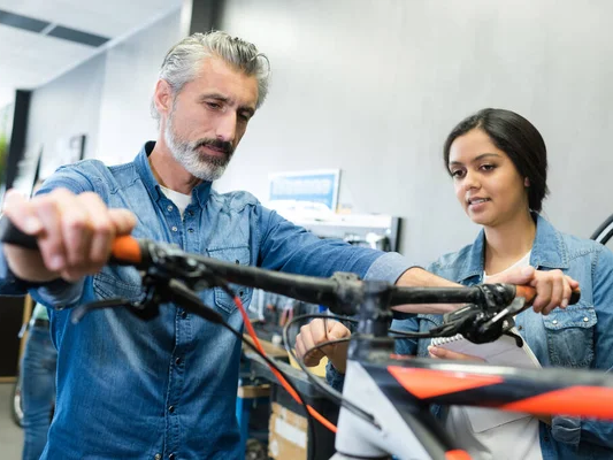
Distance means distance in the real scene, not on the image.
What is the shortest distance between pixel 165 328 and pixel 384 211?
233cm

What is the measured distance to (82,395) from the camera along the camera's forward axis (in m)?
1.01

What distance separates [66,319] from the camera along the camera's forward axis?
102 centimetres

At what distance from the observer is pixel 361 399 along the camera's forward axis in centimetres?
65

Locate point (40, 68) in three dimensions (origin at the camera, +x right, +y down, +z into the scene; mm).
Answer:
(-3761, -2289, 8268)

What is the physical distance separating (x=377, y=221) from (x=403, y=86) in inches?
30.1

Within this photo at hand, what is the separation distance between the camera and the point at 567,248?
4.67 ft

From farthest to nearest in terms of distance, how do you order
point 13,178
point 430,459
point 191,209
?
1. point 13,178
2. point 191,209
3. point 430,459

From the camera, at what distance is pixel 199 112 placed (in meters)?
1.23

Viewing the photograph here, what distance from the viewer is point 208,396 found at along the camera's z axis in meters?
1.11

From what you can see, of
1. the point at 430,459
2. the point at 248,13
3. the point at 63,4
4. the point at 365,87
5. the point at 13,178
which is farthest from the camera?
the point at 13,178

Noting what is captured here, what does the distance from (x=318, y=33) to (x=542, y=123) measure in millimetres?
2065

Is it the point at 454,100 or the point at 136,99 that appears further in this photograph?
the point at 136,99

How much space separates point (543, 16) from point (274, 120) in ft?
7.53

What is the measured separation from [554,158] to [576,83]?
307 mm

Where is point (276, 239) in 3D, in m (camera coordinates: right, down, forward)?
(-0.07, 0.02, 1.28)

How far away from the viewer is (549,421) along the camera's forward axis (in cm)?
123

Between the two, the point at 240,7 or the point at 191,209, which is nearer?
the point at 191,209

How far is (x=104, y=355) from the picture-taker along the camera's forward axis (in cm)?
102

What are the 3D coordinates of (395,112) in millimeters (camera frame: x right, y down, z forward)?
(498, -663, 3240)

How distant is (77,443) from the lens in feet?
3.30

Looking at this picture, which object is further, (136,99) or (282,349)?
(136,99)

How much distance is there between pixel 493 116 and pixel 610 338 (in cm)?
64
